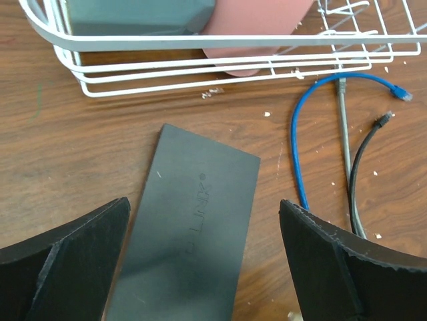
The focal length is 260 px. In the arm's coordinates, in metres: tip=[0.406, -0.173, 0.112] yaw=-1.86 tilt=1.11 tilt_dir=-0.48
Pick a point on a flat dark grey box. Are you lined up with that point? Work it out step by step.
Flat dark grey box: pixel (194, 228)
Spot straight below the gripper: (175, 211)
Error right in the picture ≈ 0.017 m
Error up in the picture ≈ -0.013 m
Picture right, in the arm's axes = (cos(yaw), sin(yaw)) = (cos(-1.86), sin(-1.86)) = (-0.285, -0.958)
Picture up, in the arm's axes = (-sin(yaw), cos(yaw)) = (0.958, -0.285)
Move = error right × picture right + error up × picture up = 0.017 × (-0.285, -0.958) + (-0.013) × (0.958, -0.285) = (-0.017, -0.013) m
New position = tip + move = (0.406, -0.173) + (-0.017, -0.013) = (0.389, -0.186) m
Length of the move = √((-0.017)² + (-0.013)²) = 0.021 m
Lined up (within 0.02 m)? 0.021 ≥ 0.02, so no
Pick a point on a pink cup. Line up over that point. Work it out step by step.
Pink cup: pixel (253, 27)
Spot straight below the gripper: (175, 211)
Error right in the picture ≈ 0.044 m
Error up in the picture ≈ 0.142 m
Picture right, in the arm's axes = (cos(yaw), sin(yaw)) = (cos(-1.86), sin(-1.86)) = (-0.285, -0.958)
Picture up, in the arm's axes = (-sin(yaw), cos(yaw)) = (0.958, -0.285)
Move = error right × picture right + error up × picture up = 0.044 × (-0.285, -0.958) + 0.142 × (0.958, -0.285) = (0.123, -0.083) m
New position = tip + move = (0.406, -0.173) + (0.123, -0.083) = (0.529, -0.256) m
Length of the move = √(0.123² + (-0.083)²) = 0.148 m
Already lined up (within 0.02 m)? 0.148 ≥ 0.02, so no
